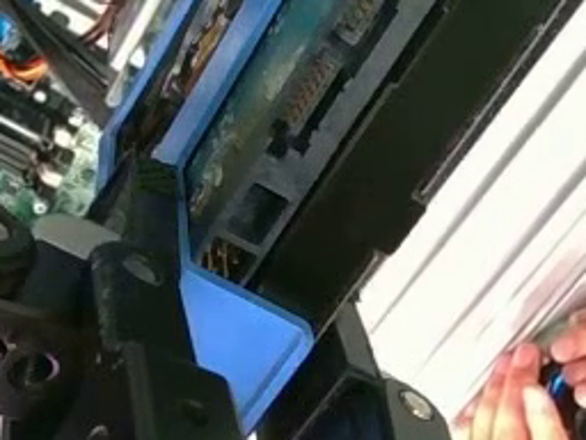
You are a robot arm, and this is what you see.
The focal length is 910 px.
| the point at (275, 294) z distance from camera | 129 millimetres |
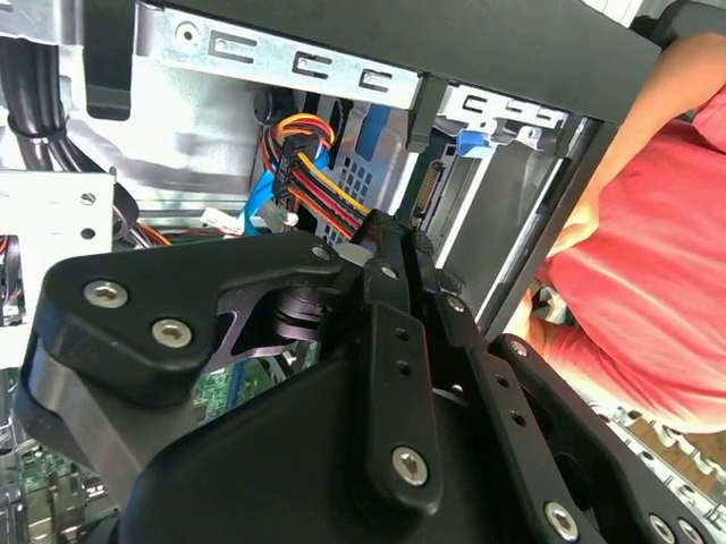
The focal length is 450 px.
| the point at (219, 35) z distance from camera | 103 millimetres |
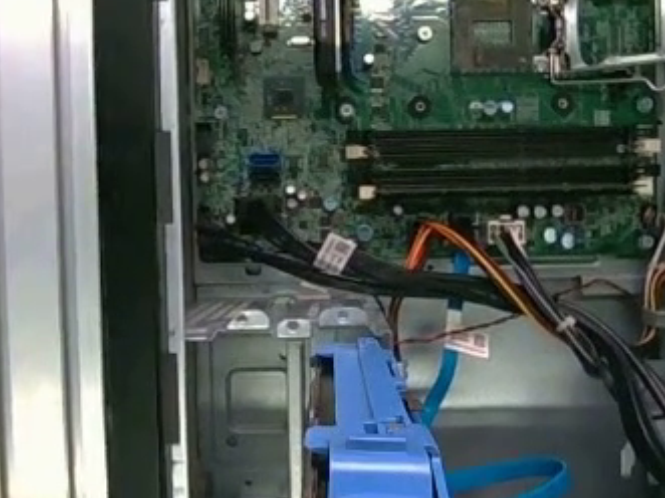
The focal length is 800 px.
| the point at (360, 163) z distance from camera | 413 millimetres |
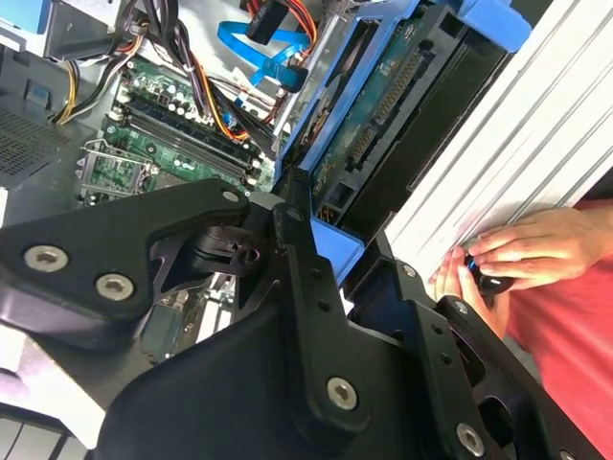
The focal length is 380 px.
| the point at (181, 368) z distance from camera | 62 millimetres |
